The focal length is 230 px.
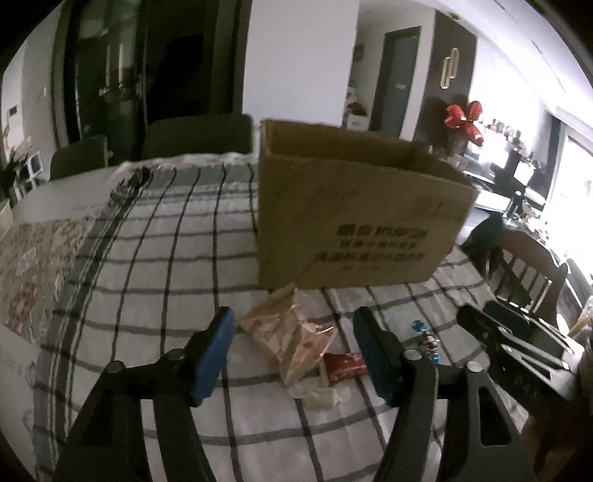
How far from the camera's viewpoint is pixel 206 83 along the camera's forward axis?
1.088 meters

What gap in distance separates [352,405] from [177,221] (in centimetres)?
34.1

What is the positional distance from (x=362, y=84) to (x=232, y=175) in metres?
3.765

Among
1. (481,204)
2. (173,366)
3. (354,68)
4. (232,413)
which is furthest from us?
(354,68)

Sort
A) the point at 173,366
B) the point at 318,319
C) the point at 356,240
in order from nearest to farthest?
the point at 173,366, the point at 356,240, the point at 318,319

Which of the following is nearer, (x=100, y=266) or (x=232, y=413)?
(x=232, y=413)

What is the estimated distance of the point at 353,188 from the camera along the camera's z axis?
0.167 metres

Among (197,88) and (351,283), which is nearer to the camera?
(351,283)

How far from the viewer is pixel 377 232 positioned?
0.661 feet

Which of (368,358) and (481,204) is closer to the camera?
(368,358)

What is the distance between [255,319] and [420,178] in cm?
19.0

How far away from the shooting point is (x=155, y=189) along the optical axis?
15.86 inches

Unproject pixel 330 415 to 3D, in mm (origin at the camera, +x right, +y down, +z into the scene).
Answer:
(31, 136, 153)

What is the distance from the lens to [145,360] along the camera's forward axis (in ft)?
0.539

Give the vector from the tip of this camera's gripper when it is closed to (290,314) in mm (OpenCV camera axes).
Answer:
(-3, 17, 55)

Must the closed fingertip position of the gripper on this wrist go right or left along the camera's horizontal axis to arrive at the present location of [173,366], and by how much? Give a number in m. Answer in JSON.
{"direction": "left", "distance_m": 0.043}

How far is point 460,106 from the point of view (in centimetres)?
165.0

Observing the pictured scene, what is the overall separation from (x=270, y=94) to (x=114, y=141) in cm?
117.9

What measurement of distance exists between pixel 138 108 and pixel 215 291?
157.9cm

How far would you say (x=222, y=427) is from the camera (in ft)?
0.446

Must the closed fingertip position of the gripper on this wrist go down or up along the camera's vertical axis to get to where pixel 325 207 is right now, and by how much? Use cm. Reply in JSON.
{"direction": "up", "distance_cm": 7.0}

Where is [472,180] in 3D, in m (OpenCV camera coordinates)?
(2.244, -0.907, 2.108)

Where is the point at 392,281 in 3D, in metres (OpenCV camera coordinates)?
(0.123, 0.037, 0.265)

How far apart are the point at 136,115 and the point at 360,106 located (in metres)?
3.215

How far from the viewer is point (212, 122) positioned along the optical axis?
57.6 cm

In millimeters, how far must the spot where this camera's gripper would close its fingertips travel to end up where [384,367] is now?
68

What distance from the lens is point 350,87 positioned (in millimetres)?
3131
